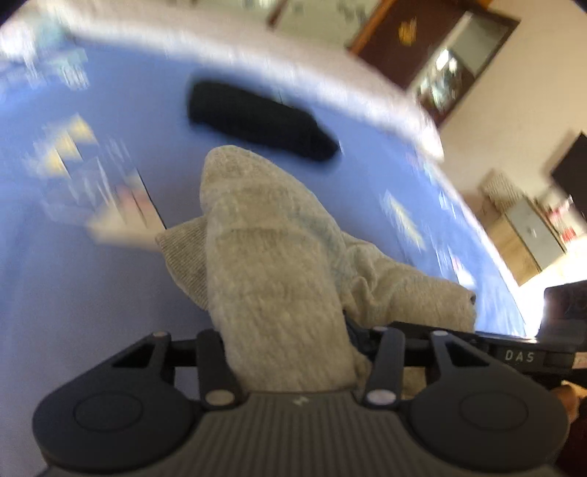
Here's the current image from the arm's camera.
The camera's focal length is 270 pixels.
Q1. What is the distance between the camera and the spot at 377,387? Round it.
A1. 6 centimetres from the camera.

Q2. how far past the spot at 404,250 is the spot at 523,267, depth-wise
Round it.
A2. Approximately 61 centimetres.

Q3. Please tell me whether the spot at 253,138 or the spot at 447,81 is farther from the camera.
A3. Looks like the spot at 447,81.

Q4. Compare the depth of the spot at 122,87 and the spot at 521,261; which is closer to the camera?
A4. The spot at 122,87 sits closer.

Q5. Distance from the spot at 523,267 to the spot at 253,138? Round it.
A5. Around 135 centimetres.

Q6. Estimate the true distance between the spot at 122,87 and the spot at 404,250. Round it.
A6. About 55 centimetres apart.

